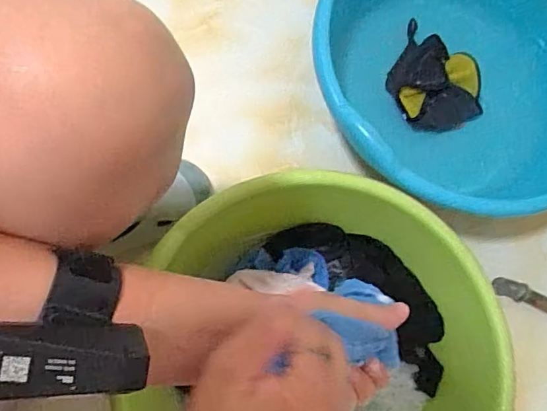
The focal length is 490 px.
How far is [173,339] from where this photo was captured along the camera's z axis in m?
0.285

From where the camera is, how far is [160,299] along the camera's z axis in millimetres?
287

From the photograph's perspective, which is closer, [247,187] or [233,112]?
[247,187]

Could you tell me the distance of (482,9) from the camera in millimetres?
809

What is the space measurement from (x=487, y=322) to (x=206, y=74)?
1.848ft

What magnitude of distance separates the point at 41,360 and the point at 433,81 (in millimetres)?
735

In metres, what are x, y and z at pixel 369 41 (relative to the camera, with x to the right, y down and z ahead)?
(0.152, -0.259, 0.783)

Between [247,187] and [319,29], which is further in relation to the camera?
[319,29]

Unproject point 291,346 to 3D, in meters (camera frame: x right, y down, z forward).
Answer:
(0.009, 0.071, 0.248)

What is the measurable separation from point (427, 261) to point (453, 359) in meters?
0.138

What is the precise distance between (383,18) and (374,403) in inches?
22.91

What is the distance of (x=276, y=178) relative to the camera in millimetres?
609

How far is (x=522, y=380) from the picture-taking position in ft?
2.641

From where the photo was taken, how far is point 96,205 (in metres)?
0.271

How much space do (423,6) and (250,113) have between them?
330 mm

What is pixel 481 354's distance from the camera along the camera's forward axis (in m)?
0.628

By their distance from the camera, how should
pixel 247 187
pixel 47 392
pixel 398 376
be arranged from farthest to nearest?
pixel 398 376 > pixel 247 187 > pixel 47 392

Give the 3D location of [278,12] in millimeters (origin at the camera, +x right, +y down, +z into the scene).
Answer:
(8, -335, 860)

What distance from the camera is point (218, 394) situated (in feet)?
0.797

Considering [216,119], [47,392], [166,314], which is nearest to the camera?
[47,392]

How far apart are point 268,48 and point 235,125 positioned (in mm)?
151

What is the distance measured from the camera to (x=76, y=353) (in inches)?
8.83

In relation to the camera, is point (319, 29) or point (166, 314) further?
point (319, 29)
